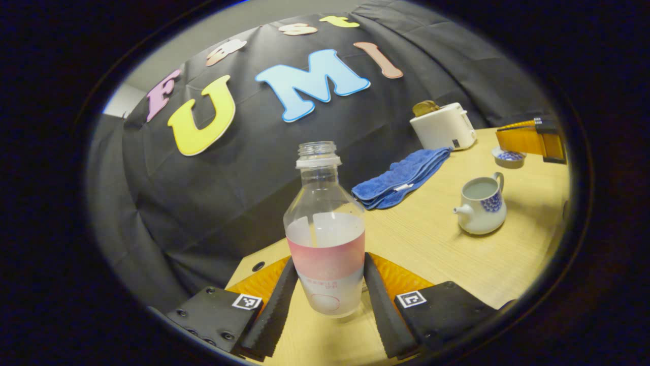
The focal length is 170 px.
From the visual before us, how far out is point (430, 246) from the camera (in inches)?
7.90

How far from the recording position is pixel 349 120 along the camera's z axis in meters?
0.531

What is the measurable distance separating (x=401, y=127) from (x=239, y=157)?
0.623 metres

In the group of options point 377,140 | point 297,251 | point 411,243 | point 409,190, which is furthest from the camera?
point 377,140

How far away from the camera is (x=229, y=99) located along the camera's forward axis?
454 millimetres

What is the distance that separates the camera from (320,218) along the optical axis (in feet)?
0.316

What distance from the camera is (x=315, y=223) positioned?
0.096m

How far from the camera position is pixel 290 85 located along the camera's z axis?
47.9cm

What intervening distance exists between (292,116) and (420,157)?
48.0 centimetres

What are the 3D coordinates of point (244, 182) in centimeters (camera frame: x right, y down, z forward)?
(-27.9, -1.1, 51.2)

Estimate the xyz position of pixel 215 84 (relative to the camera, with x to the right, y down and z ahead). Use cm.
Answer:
(-46.0, -47.8, 43.2)

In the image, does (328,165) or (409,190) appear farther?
(409,190)

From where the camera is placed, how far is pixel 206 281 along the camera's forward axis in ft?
1.738

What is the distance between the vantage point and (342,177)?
556mm

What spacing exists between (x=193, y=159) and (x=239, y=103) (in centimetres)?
29.9

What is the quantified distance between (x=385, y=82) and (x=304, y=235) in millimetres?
742

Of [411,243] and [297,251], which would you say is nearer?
[297,251]

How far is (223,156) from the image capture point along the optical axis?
0.490 meters

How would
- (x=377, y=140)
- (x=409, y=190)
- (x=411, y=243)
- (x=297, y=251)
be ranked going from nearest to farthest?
(x=297, y=251) → (x=411, y=243) → (x=409, y=190) → (x=377, y=140)

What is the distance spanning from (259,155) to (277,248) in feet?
1.217

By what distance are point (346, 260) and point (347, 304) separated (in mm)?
68

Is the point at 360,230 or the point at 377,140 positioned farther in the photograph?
the point at 377,140

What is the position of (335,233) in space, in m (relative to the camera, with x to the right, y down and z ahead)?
(0.006, 0.034, 0.095)
